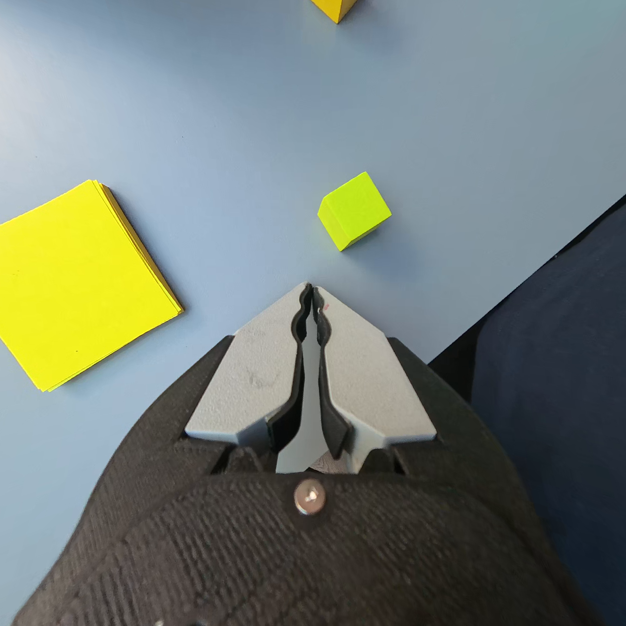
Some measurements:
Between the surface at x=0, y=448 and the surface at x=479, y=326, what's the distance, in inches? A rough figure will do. approx. 11 inches
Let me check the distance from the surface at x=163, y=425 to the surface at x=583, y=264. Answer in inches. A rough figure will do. approx. 9 inches
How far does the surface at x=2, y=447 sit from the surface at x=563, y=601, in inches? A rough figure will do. approx. 9 inches
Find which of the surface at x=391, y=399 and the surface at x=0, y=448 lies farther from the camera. the surface at x=0, y=448
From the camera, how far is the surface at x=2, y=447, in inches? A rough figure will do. approx. 5 inches
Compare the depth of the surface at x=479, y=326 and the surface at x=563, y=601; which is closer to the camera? the surface at x=563, y=601
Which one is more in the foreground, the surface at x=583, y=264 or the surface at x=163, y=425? the surface at x=163, y=425
